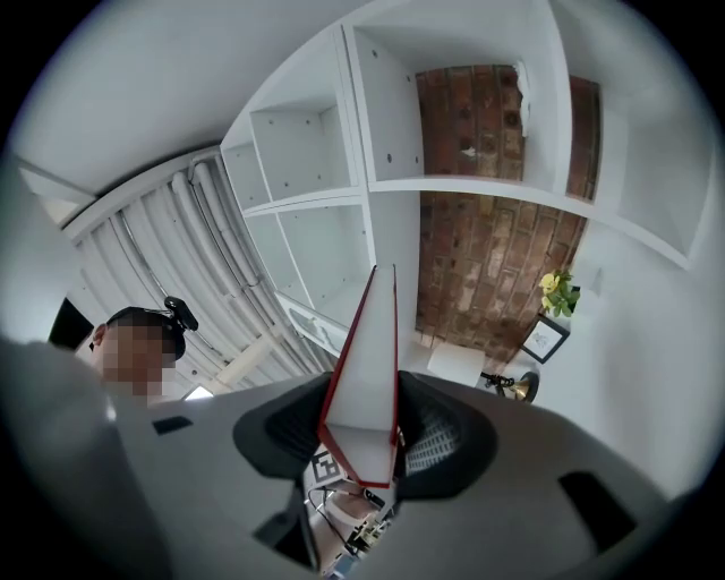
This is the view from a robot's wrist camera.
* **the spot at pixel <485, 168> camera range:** 32.9 cm.
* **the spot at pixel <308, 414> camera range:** 8.1 cm.
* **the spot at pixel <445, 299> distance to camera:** 64.4 cm.
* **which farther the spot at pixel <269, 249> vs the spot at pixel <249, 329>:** The spot at pixel <249, 329>.
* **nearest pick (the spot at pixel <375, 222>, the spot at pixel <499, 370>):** The spot at pixel <375, 222>.
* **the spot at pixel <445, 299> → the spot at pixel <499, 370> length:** 49.1 cm.
